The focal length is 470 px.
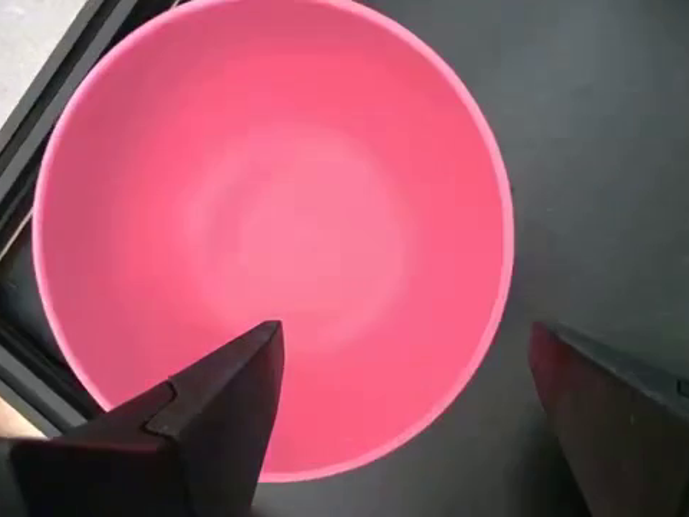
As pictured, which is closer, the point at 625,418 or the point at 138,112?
the point at 625,418

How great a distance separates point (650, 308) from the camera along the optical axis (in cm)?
19.9

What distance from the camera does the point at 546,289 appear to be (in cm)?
20.6

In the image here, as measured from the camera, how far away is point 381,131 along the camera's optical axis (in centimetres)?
19.5

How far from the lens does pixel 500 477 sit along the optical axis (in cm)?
21.3

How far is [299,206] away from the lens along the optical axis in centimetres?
21.9

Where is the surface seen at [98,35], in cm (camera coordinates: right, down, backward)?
(-11.6, -10.5, -22.3)

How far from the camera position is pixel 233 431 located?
3.02 inches

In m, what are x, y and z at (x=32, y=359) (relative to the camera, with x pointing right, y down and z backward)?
(-0.156, 0.051, -0.237)

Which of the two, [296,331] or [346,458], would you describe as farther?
[296,331]

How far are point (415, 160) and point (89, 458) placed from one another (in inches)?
6.48

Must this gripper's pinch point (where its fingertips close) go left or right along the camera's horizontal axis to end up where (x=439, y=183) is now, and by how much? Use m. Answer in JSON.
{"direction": "right", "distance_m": 0.022}

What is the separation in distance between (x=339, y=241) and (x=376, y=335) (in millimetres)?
47

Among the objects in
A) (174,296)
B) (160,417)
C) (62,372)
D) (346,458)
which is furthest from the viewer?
(62,372)

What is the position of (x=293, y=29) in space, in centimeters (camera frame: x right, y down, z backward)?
(-1.8, -8.2, -16.8)

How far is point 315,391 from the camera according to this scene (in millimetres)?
190

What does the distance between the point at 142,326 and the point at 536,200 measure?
178 mm

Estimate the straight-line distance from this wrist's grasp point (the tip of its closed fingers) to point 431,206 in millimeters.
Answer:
93

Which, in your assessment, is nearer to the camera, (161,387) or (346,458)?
(161,387)

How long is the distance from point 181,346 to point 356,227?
3.64 inches

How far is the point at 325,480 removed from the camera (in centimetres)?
22.5

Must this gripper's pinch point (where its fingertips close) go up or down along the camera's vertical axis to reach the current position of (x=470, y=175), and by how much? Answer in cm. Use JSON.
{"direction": "up", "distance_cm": 4.9}

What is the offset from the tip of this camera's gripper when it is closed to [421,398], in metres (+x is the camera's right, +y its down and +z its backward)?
(0.011, 0.027, -0.047)

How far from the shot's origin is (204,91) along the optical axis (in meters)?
0.186

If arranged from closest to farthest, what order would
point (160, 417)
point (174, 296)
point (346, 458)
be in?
point (160, 417) < point (346, 458) < point (174, 296)

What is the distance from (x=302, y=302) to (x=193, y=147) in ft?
0.274
